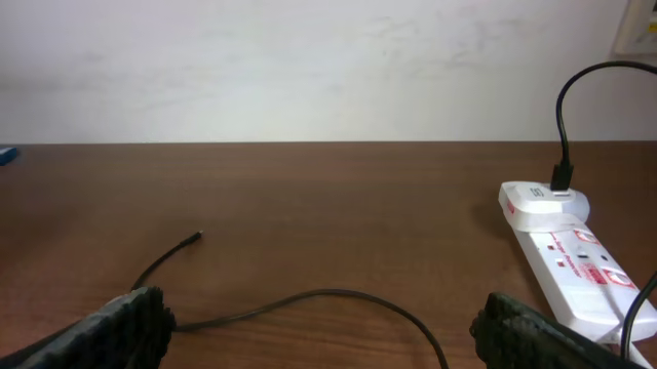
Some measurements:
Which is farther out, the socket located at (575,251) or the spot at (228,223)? the spot at (228,223)
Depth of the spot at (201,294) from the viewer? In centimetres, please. about 33 centimetres
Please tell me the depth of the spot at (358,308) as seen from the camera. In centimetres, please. about 30 centimetres
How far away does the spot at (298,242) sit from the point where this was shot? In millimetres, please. about 386 millimetres
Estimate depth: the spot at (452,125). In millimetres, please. about 598 millimetres
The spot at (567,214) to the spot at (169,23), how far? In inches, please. about 25 inches
